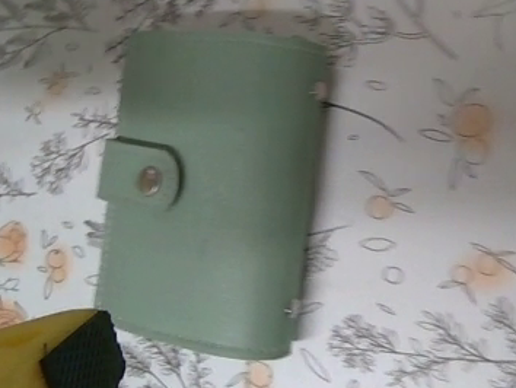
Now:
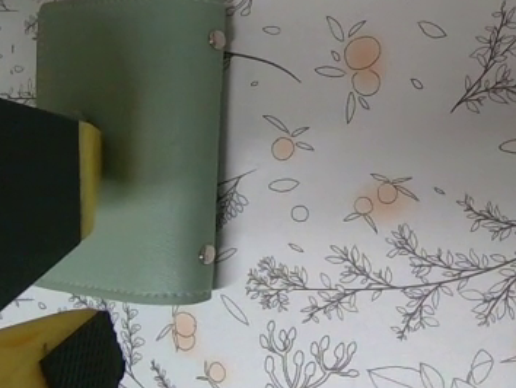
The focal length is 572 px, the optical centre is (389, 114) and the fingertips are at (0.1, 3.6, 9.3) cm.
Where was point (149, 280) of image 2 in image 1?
[224, 327]
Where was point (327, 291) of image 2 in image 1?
[416, 356]
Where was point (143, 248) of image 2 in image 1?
[220, 294]
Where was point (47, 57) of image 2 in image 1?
[133, 87]
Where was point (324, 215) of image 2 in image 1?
[419, 279]
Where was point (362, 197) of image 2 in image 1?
[460, 266]
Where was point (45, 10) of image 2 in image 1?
[134, 38]
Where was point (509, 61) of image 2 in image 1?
out of view
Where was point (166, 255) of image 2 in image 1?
[245, 303]
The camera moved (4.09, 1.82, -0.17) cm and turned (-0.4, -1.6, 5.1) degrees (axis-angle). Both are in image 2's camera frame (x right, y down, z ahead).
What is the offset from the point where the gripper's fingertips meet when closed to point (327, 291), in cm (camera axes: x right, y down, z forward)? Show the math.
In image 1: (416, 356)
Lens distortion: small
Corrected for the turn = (416, 356) rotated by (0.4, 1.6, -5.1) degrees = (453, 348)
Shift in x = 453 - 327 = 126 px
Pixels from centre = 453 - 389 = 64 px
Depth = (focal length * move right - pixels from centre * move ahead) / shift = (572 * 4.09 - 64 * (-0.17)) / 126 = (2339.48 - (-10.88)) / 126 = 2350.36 / 126 = 18.7 cm
Right of the camera = (x - centre x) * depth / focal length = (327 - 389) * 18.7 / 572 = -2.0 cm
Down from the camera = (y - centre y) * depth / focal length = (291 - 114) * 18.7 / 572 = 5.8 cm
From the fingertips = (right, down, depth) - fingertips = (-2.0, 5.8, 18.7) - (0.1, 3.6, 9.3) = (-2.1, 2.2, 9.4) cm
Between the fingers? no
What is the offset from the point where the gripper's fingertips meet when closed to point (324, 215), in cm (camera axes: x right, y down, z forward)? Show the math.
In image 1: (419, 279)
Lens distortion: small
Corrected for the turn = (419, 279) rotated by (0.4, 1.6, -5.1) degrees = (449, 271)
Shift in x = 449 - 324 = 125 px
Pixels from centre = 449 - 389 = 60 px
Depth = (focal length * move right - pixels from centre * move ahead) / shift = (572 * 4.09 - 60 * (-0.17)) / 125 = (2339.48 - (-10.2)) / 125 = 2349.68 / 125 = 18.8 cm
Right of the camera = (x - centre x) * depth / focal length = (324 - 389) * 18.8 / 572 = -2.1 cm
Down from the camera = (y - centre y) * depth / focal length = (215 - 114) * 18.8 / 572 = 3.3 cm
From the fingertips = (right, down, depth) - fingertips = (-2.1, 3.3, 18.8) - (0.1, 3.6, 9.3) = (-2.2, -0.3, 9.5) cm
Between the fingers? no
